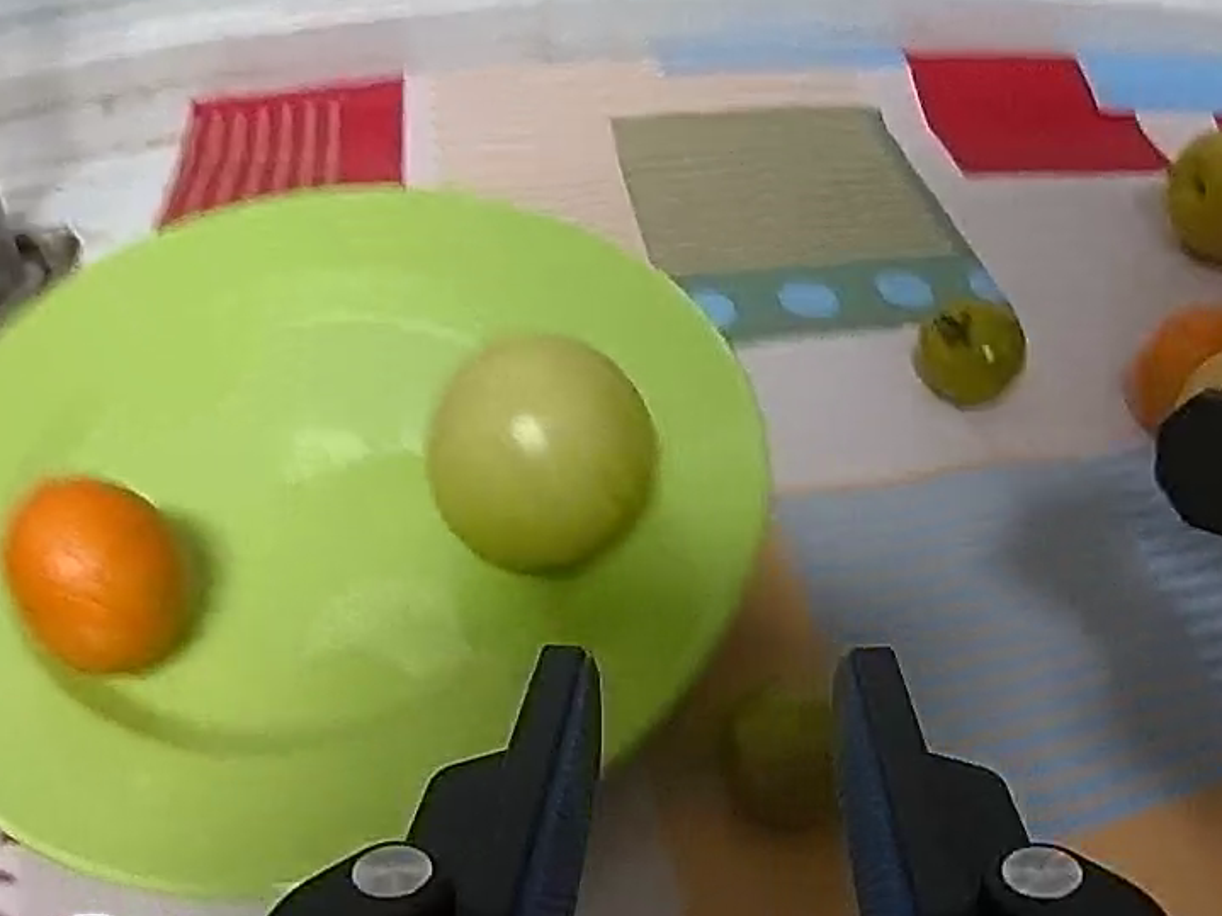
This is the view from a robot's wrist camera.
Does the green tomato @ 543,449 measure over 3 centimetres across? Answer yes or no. yes
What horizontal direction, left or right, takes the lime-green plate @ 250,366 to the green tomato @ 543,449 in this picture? right
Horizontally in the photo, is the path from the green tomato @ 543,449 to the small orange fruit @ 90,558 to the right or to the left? left
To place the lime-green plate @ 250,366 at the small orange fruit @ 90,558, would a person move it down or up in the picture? down
